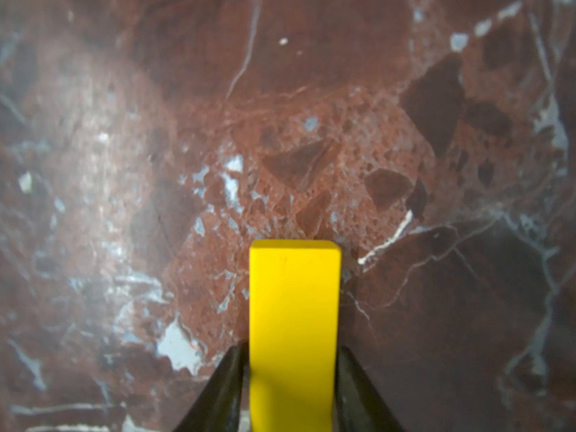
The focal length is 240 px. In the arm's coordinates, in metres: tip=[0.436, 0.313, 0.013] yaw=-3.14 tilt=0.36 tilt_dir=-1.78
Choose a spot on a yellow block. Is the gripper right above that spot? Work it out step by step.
Yellow block: pixel (293, 267)
Going straight down, the gripper lands at: (289, 354)
Gap right in the picture ≈ 0.000 m
Gap up in the picture ≈ 0.037 m
Picture right, in the arm's axes = (cos(yaw), sin(yaw)) = (cos(-3.14), sin(-3.14)) = (-1.000, -0.002)
Picture up, in the arm's axes = (-sin(yaw), cos(yaw)) = (0.002, -1.000)
Move = gap right × picture right + gap up × picture up = 0.000 × (-1.000, -0.002) + 0.037 × (0.002, -1.000) = (0.000, -0.037) m
New position = tip + move = (0.436, 0.313) + (0.000, -0.037) = (0.436, 0.276) m
Length of the move = √(0.000² + (-0.037)²) = 0.037 m
Lined up (within 0.02 m)? 0.037 ≥ 0.02, so no
